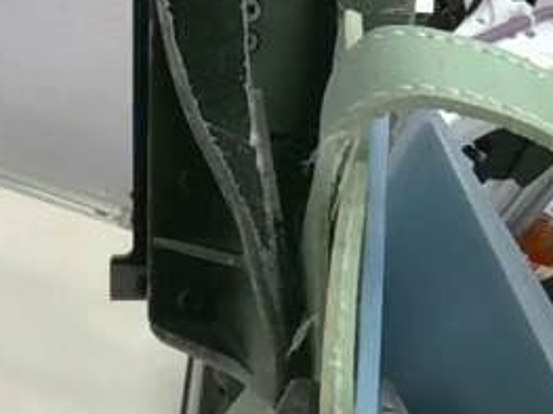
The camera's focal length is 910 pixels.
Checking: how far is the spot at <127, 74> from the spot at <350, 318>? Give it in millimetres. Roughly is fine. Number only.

816

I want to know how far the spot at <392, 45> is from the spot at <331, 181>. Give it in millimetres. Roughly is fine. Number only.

19

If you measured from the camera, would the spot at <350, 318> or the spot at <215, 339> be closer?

spot at <350, 318>

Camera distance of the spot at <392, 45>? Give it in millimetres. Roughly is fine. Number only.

115

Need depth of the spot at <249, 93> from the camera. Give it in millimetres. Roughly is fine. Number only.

208

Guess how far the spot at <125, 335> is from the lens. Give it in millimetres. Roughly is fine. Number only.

809

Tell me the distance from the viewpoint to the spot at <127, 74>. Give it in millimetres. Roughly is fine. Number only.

893

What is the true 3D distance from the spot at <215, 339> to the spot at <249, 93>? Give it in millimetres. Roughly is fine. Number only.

56

